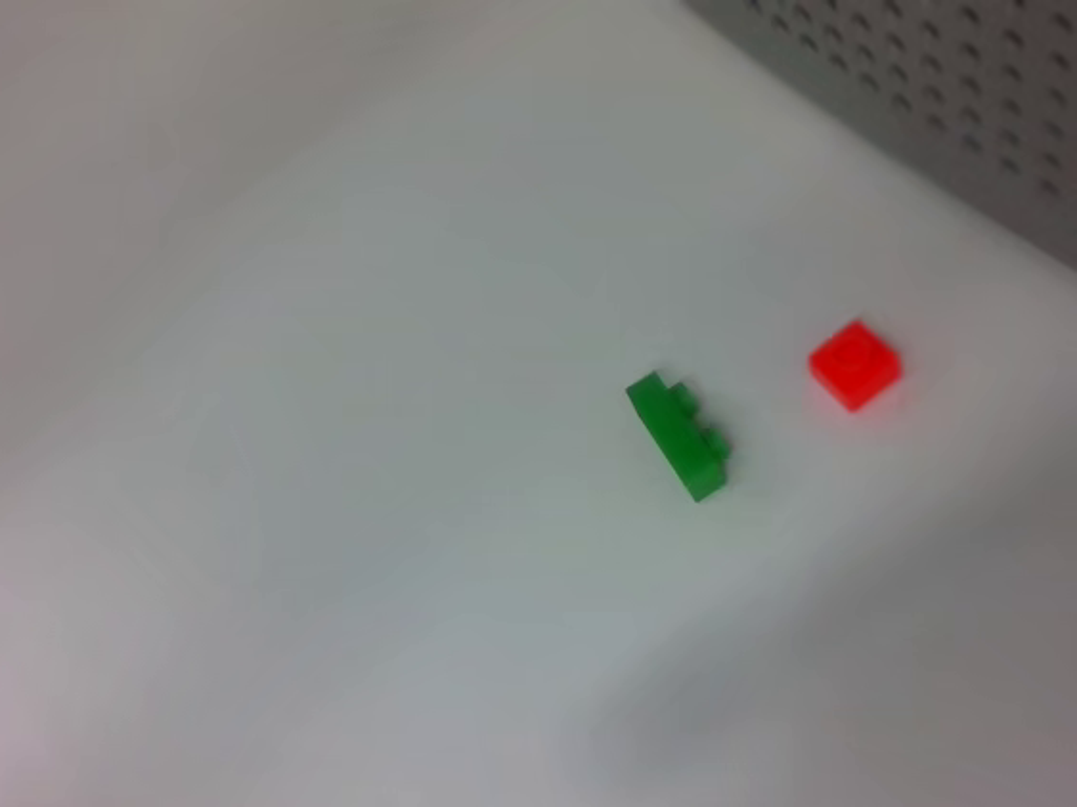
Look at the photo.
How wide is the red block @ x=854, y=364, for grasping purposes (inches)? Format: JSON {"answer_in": 0.7}
